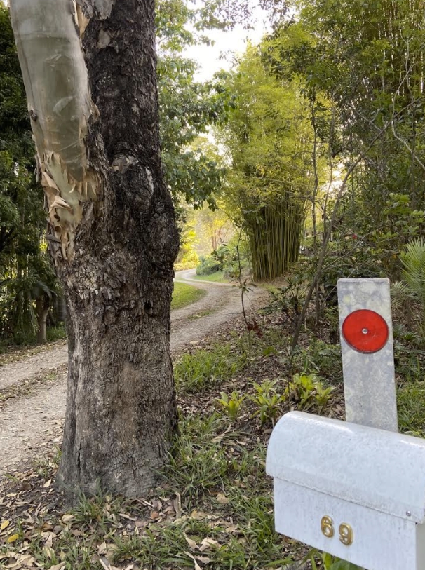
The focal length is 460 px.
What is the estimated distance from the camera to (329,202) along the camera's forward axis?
19.8 feet

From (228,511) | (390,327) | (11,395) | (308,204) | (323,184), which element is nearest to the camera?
(390,327)

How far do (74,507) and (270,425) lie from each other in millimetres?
1360

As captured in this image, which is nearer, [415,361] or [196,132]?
[415,361]

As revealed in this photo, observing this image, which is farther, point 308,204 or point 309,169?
point 308,204

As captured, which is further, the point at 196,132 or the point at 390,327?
the point at 196,132

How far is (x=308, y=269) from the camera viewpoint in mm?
4950

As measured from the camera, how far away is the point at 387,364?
1229 millimetres

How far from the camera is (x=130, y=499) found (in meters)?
2.66

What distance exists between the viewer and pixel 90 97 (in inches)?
93.8

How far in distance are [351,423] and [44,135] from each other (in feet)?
6.47

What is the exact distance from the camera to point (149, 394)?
2.81m

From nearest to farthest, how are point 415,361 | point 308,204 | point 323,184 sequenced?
point 415,361 < point 323,184 < point 308,204

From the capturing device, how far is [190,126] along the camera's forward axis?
8522mm

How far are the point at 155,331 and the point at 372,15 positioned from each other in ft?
16.9

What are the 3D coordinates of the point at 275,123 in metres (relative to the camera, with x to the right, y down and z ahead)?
(1.40, -3.57, 10.06)

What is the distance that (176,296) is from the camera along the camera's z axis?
14.3 metres

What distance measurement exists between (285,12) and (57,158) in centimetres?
455

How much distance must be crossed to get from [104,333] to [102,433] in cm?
58

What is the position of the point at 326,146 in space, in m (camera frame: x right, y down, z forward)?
(1.61, -1.95, 6.48)

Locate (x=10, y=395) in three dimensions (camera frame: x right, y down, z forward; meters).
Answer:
(-2.26, 1.24, 5.22)

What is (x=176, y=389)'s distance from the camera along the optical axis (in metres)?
4.26

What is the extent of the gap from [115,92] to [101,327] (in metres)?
1.39
